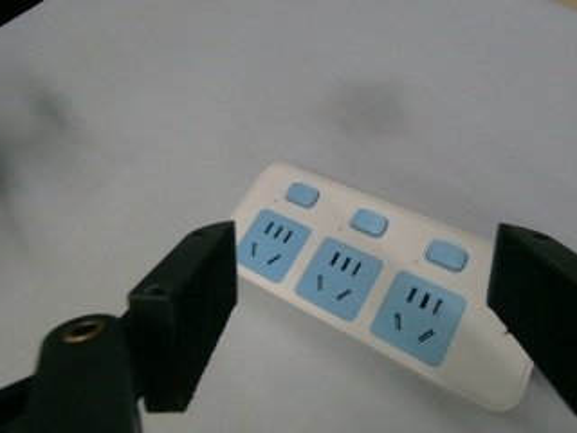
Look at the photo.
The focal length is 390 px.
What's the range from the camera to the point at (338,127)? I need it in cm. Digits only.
27
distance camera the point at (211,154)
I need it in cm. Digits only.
29
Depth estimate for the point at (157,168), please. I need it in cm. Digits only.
30
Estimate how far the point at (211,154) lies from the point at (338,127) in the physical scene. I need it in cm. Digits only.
9
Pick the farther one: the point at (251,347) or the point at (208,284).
point at (251,347)
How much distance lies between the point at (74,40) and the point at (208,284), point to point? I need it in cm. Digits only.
44
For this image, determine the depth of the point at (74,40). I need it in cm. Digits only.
42
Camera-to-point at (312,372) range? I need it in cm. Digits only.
20
